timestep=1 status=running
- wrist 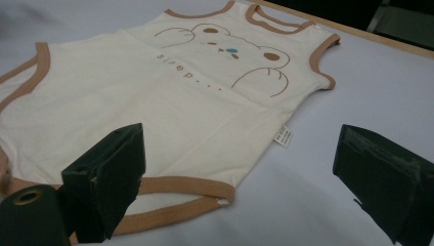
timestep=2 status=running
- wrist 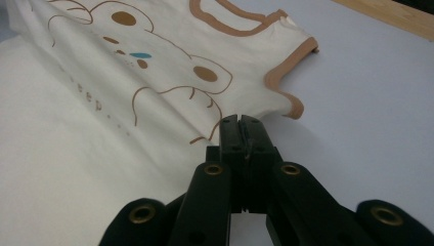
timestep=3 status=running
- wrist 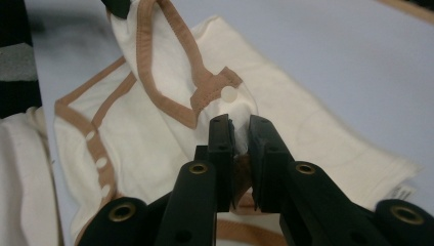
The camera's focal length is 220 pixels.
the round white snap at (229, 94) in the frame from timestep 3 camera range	10 cm.
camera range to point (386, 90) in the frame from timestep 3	23 cm.
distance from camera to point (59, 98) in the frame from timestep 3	22 cm.
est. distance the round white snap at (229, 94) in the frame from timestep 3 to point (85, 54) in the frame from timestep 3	24 cm.
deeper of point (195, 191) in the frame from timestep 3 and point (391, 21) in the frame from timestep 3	Point (391, 21) in the frame from timestep 3.
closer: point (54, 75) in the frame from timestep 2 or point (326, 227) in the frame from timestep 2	Point (326, 227) in the frame from timestep 2.
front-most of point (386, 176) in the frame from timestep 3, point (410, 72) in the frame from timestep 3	Point (386, 176) in the frame from timestep 3.
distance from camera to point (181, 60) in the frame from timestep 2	21 cm.
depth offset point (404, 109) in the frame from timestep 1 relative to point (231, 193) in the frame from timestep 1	8 cm.
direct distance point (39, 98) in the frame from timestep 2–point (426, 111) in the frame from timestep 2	33 cm.
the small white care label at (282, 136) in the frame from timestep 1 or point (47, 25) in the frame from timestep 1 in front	The small white care label at (282, 136) in the frame from timestep 1.
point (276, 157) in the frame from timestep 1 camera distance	18 cm.
